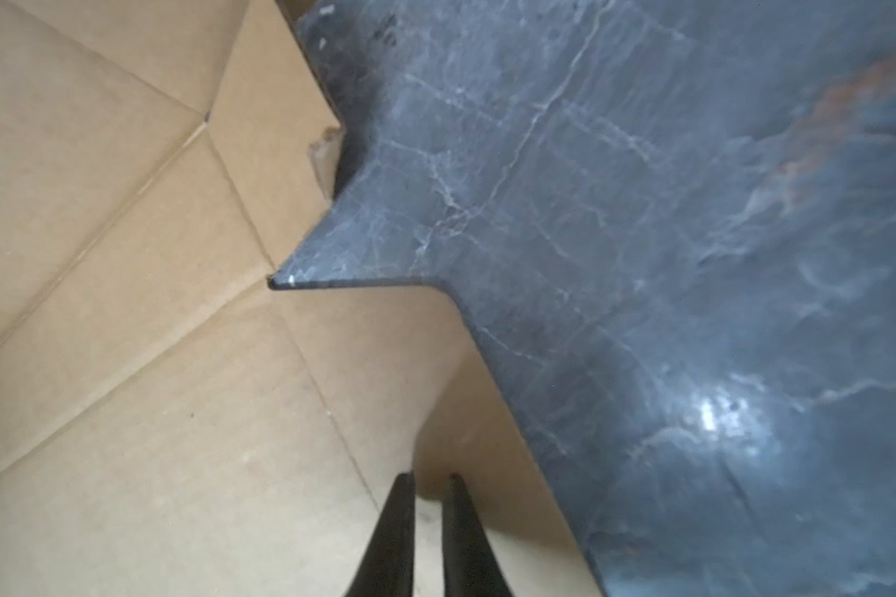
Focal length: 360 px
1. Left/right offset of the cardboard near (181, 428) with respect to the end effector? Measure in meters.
0.086 m to the left.
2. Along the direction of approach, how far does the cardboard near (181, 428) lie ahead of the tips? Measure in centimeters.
3.2 cm.
